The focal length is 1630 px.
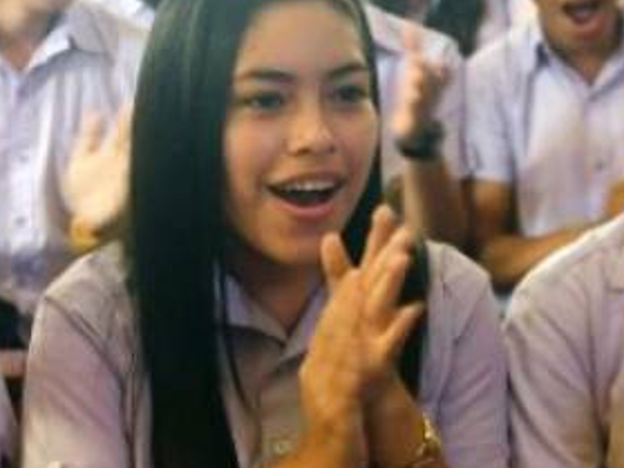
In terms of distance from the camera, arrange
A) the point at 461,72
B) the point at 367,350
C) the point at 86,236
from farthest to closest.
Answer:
the point at 461,72 → the point at 86,236 → the point at 367,350

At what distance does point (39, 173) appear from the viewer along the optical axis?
2.82 m

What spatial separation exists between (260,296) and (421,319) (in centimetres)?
17

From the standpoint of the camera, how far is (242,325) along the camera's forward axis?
165cm

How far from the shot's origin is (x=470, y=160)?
3.08 meters

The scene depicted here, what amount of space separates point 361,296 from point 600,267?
359 millimetres

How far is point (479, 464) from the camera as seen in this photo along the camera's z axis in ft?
5.32

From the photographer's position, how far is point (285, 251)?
1612 mm

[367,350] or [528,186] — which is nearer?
[367,350]

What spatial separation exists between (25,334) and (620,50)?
1244 millimetres

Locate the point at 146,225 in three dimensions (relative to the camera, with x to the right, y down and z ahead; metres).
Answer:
(-0.17, -0.01, 1.63)

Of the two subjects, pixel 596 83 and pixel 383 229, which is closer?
pixel 383 229

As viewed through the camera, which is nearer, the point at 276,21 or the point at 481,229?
the point at 276,21

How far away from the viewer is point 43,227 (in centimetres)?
281

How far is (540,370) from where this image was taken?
65.1 inches

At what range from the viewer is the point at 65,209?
2837 mm

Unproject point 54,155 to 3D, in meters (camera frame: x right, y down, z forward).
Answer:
(-0.45, -0.14, 2.85)

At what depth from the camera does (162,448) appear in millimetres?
1569

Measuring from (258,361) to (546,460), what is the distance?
305mm

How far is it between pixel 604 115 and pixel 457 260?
1415 millimetres

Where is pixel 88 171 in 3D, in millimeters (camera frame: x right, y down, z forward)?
(-369, -103, 2687)

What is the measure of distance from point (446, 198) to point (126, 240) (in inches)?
53.7

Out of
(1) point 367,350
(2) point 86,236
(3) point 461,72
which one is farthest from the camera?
(3) point 461,72
